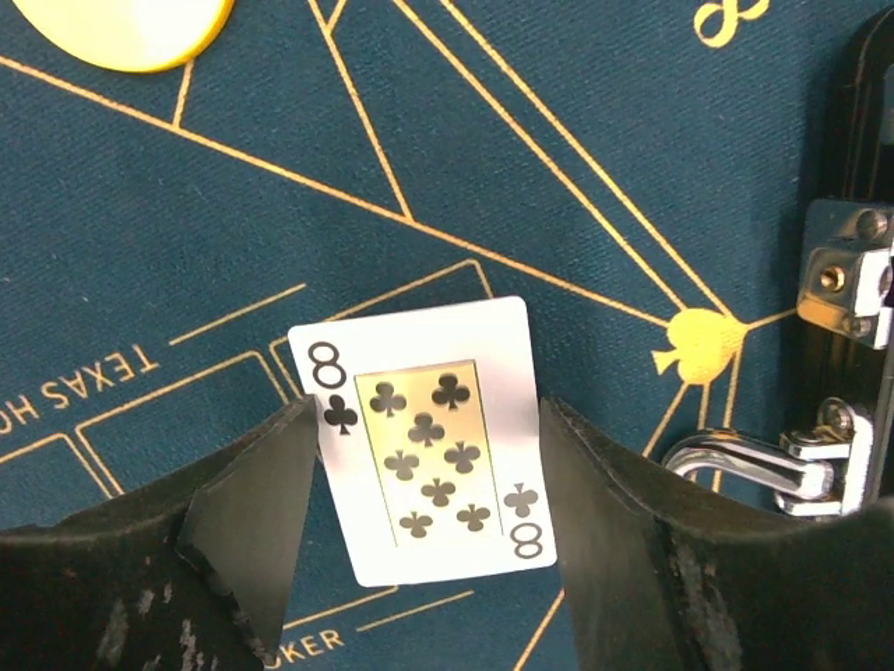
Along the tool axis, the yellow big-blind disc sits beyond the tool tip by 46 mm.
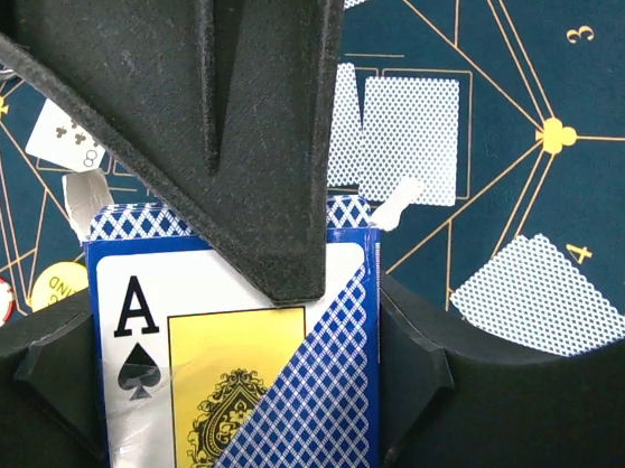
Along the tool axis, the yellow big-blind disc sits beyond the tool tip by 80 mm.
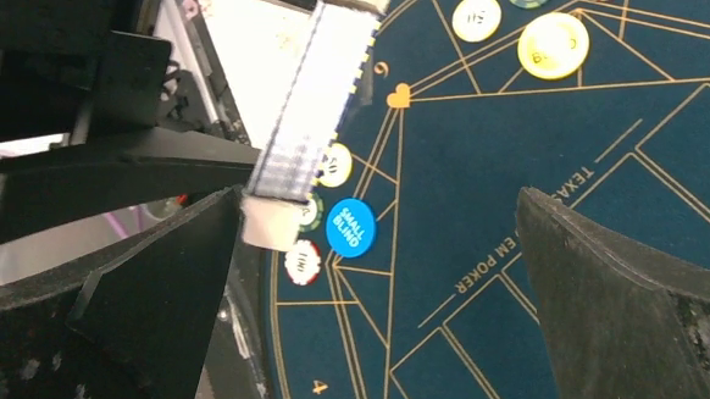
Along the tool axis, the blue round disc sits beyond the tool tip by 129 mm.
